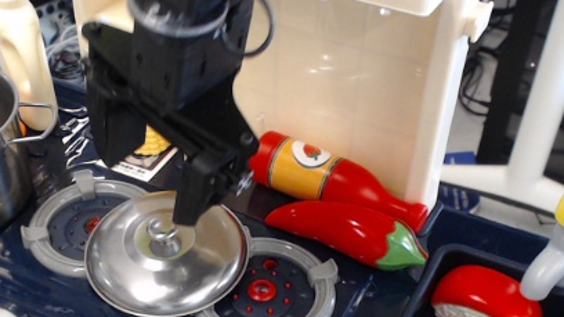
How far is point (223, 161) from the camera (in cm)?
37.2
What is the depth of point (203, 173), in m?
0.369
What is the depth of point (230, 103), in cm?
37.1
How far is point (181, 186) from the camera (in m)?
0.387
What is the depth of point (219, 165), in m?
0.372
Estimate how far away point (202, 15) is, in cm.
33.0
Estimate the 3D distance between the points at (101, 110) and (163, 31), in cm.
8.1
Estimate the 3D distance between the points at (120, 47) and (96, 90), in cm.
2.3
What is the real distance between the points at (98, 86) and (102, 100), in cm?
0.6
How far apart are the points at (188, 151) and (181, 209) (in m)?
0.031
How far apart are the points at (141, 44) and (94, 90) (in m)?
0.048
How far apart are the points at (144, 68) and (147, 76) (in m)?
0.004
